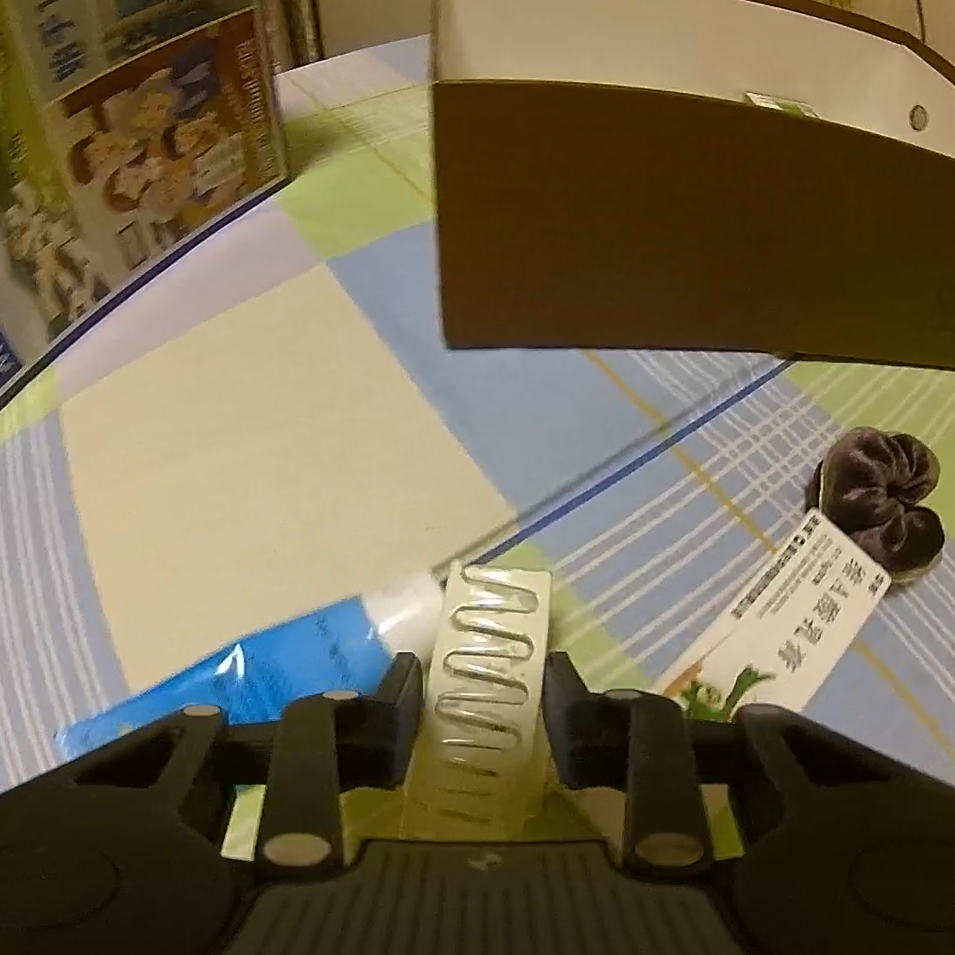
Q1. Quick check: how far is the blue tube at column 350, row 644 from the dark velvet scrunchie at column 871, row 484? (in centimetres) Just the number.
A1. 18.1

